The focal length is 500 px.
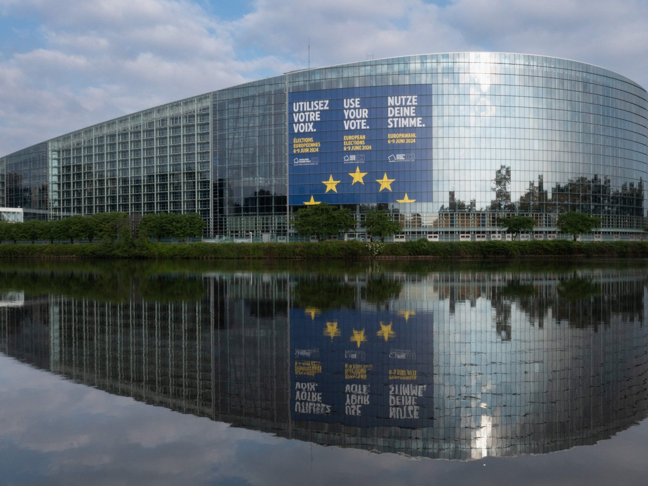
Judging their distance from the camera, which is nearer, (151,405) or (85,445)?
(85,445)

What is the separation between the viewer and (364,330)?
1783 centimetres

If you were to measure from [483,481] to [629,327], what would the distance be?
1381 cm

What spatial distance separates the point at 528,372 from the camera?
12.7 meters

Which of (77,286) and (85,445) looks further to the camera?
(77,286)

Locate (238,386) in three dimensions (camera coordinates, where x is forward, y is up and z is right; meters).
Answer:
(11.87, -3.42, -2.04)

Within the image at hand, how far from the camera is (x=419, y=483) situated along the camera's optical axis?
7.62 metres

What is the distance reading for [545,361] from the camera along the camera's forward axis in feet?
44.9

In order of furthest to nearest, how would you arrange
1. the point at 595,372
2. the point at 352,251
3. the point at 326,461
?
the point at 352,251 → the point at 595,372 → the point at 326,461

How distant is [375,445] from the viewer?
897 cm

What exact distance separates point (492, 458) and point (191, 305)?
18.6 metres

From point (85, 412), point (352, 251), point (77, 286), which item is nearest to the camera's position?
point (85, 412)

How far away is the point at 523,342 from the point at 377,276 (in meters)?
27.9

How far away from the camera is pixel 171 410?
35.1 feet

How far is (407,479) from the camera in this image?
774cm

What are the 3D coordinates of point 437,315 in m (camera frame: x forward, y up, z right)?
(21.06, -3.06, 4.80)

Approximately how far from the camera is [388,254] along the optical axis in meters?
76.6

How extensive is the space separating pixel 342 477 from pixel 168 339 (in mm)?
10705

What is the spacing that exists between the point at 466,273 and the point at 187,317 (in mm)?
31150

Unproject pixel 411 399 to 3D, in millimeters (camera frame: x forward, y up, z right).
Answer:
(10900, -3431, 1922)

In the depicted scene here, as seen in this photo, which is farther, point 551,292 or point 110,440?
point 551,292

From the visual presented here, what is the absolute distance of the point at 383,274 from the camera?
4535cm

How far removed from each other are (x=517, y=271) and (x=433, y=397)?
39.8 metres
